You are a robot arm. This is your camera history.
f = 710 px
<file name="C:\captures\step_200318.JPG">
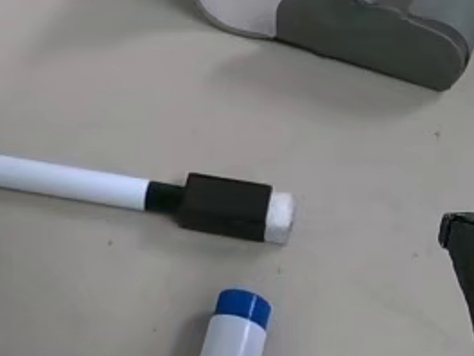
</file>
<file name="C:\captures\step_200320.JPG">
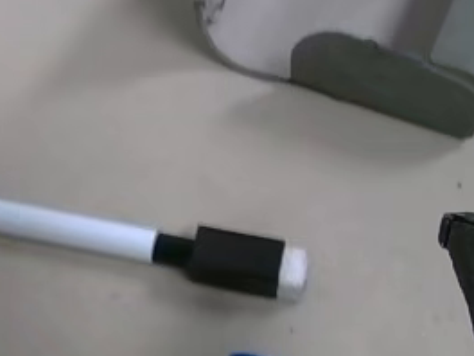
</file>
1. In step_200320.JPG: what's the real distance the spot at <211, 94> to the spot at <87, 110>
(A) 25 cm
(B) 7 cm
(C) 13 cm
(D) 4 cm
(D)
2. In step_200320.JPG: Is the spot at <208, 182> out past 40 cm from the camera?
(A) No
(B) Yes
(A)
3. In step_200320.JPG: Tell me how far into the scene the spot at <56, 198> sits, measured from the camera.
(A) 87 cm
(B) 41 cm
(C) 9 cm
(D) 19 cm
(D)
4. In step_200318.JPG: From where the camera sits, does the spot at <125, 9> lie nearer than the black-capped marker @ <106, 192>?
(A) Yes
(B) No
(B)
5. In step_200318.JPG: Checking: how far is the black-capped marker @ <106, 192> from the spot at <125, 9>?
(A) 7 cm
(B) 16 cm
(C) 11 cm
(A)
